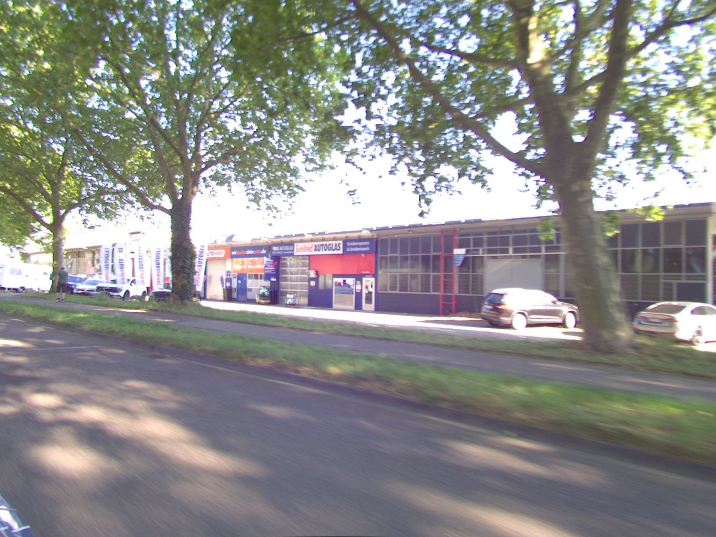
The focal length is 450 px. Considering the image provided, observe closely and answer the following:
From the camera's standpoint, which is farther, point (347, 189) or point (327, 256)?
point (327, 256)

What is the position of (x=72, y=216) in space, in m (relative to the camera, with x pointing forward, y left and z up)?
(26.65, 17.50, 3.07)

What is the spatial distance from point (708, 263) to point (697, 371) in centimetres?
1550

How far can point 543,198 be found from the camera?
49.4 feet

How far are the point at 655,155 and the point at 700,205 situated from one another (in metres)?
9.47

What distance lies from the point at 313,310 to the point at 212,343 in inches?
913

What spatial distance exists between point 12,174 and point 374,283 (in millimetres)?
20259

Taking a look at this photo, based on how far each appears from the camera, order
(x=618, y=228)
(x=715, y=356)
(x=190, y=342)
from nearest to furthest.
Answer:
1. (x=715, y=356)
2. (x=190, y=342)
3. (x=618, y=228)

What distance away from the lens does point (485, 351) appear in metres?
9.44

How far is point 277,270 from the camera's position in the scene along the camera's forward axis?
3613 cm

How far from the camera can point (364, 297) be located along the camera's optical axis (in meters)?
30.4

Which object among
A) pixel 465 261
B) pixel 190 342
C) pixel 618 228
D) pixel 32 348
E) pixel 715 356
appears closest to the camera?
pixel 715 356

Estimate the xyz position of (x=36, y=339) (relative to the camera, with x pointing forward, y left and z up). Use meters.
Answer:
(13.22, 9.79, -2.12)

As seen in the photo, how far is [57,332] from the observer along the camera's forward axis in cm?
1352

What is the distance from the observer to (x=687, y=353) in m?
8.15

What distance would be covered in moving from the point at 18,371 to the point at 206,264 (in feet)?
39.6

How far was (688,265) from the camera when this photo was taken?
19623mm

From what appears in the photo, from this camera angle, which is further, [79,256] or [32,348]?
[79,256]

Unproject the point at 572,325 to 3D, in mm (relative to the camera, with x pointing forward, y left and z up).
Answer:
(20548, -9638, -2492)

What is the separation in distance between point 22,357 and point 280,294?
26483 millimetres

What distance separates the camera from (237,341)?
11232 mm

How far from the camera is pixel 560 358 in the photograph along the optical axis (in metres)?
8.32
